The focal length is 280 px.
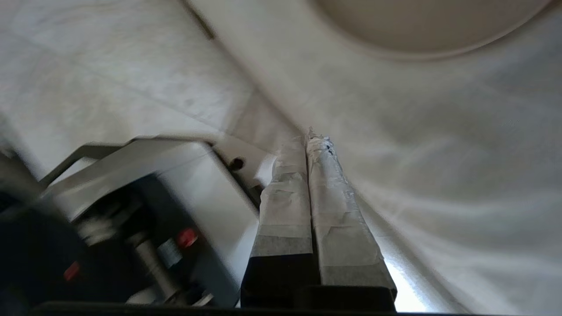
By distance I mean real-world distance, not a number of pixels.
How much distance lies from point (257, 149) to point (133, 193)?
31.8 cm

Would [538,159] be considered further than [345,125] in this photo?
No

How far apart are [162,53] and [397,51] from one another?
788mm

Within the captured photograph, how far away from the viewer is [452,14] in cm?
21.5

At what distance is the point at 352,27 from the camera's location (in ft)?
0.761

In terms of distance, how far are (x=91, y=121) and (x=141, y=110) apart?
0.564ft

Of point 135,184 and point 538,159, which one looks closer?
point 538,159

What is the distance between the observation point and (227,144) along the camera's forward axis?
29.84 inches

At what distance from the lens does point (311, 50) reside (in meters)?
0.256

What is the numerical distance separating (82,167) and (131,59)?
430 millimetres

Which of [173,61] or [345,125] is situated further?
[173,61]

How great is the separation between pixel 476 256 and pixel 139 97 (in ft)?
2.862

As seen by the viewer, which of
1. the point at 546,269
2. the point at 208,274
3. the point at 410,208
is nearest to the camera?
the point at 546,269

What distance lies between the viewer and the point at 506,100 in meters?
0.203

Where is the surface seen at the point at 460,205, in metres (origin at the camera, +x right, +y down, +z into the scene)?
(0.135, 0.035, 0.215)

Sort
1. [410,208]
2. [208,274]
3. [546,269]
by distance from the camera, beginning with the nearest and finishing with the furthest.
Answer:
[546,269], [410,208], [208,274]

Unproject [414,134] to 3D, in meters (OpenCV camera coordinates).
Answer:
(0.104, -0.020, 0.225)

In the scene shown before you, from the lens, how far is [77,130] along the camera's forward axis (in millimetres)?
855

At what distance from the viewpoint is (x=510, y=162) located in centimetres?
19.7

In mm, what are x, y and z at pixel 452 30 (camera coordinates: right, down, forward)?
(128, -99, 214)

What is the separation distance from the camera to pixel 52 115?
2.891 feet

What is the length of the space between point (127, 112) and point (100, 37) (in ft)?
0.916

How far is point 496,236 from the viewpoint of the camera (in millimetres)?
204
